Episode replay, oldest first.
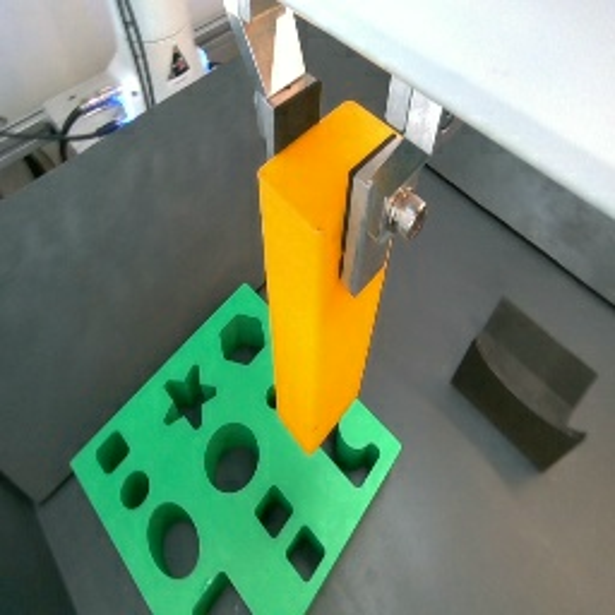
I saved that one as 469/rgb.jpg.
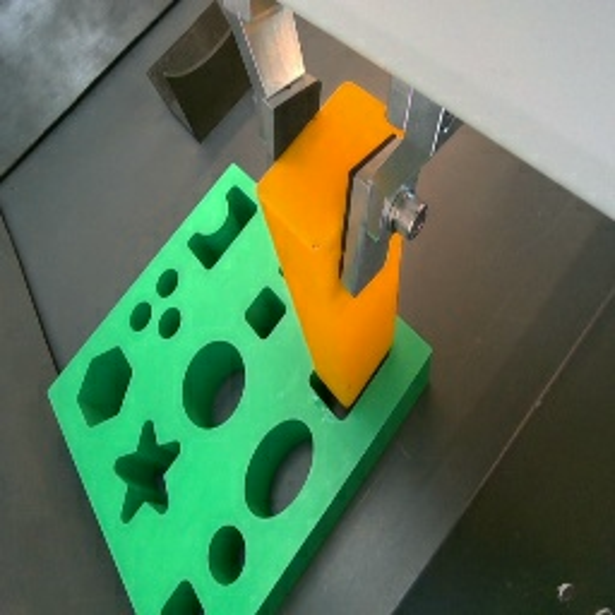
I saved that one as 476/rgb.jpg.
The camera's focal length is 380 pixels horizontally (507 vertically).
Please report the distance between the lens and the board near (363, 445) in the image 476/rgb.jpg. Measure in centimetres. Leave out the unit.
24.4

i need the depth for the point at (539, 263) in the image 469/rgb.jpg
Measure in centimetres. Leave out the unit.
54.6

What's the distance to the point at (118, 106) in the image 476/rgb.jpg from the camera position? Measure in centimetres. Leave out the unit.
53.8

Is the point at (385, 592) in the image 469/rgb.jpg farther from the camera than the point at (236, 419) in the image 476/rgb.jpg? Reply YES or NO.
YES

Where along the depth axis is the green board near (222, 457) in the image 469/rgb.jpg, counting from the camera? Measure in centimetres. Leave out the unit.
40.9

